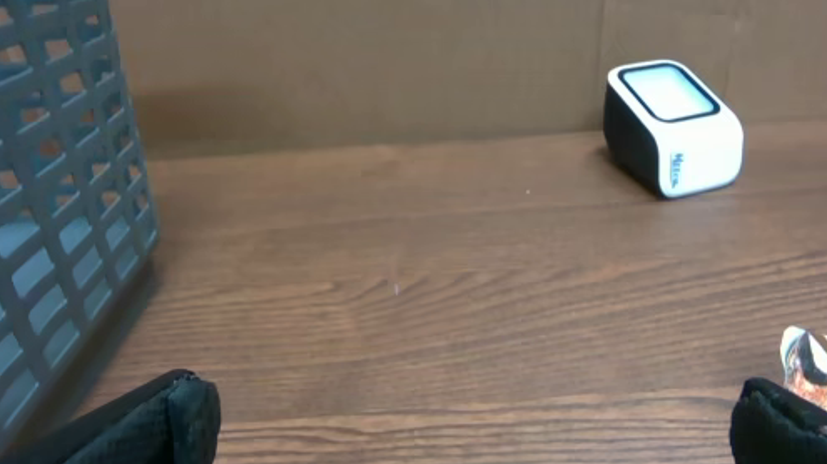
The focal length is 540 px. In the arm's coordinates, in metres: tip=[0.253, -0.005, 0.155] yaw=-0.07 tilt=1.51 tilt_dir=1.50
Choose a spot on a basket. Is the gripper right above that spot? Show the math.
Basket: pixel (42, 206)
Going straight down, the gripper lands: below the picture
Gap right in the picture ≈ -0.212 m
Gap up in the picture ≈ 0.165 m
Picture right, in the arm's axes = (cos(yaw), sin(yaw)) = (cos(-0.07), sin(-0.07)) = (0.998, -0.070)
Picture up, in the arm's axes = (-sin(yaw), cos(yaw)) = (0.070, 0.998)
Move = gap right × picture right + gap up × picture up = -0.212 × (0.998, -0.070) + 0.165 × (0.070, 0.998) = (-0.200, 0.180) m
Goal = tip + move = (0.253, -0.005) + (-0.200, 0.180) = (0.053, 0.175) m
Distance to move = √((-0.200)² + 0.180²) = 0.269 m
Lined up (within 0.02 m)? 0.269 ≥ 0.02, so no
